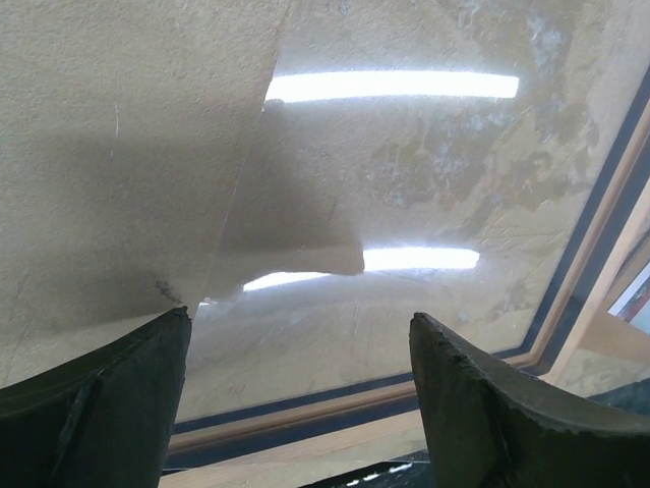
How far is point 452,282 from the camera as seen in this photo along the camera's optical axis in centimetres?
21.2

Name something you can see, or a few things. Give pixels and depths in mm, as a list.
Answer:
- frame rail (613,254): 231 mm

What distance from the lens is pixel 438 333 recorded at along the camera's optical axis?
0.390 ft

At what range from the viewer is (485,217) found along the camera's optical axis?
19.9 centimetres

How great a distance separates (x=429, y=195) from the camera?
0.178 meters

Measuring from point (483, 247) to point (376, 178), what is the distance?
0.076 meters

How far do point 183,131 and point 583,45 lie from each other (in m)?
0.158

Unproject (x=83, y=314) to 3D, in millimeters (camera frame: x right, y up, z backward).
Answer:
(-79, -23, -142)

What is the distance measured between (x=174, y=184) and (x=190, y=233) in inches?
0.71

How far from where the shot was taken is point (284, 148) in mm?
143

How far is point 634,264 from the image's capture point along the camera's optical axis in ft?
0.894

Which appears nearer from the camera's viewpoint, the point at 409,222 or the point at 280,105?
the point at 280,105

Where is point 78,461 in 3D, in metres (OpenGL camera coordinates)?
(-0.044, -0.039, -0.077)

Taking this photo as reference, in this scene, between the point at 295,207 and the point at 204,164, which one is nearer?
the point at 204,164

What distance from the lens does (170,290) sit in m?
0.151

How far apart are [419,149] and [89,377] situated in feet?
0.428

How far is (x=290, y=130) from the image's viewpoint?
14.1 cm

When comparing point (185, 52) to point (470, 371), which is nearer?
point (470, 371)
